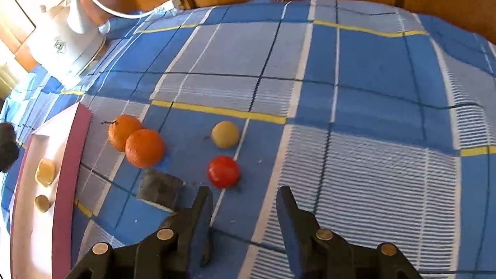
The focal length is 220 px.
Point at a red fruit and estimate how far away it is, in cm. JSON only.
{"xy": [223, 171], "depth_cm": 17.0}
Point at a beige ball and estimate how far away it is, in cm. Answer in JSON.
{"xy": [225, 134], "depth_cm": 19.1}
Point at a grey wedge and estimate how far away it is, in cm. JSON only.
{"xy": [159, 190], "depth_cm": 16.2}
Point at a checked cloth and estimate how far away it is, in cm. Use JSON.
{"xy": [374, 98], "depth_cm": 18.6}
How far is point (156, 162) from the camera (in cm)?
19.9
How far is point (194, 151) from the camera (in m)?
0.207
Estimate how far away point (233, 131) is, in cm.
19.2
